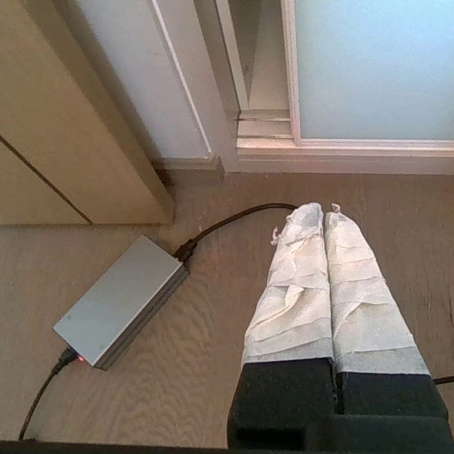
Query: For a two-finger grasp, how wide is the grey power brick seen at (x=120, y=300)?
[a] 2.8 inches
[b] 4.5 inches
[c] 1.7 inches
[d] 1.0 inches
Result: b
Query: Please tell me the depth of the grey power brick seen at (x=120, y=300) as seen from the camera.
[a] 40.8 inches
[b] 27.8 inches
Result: b
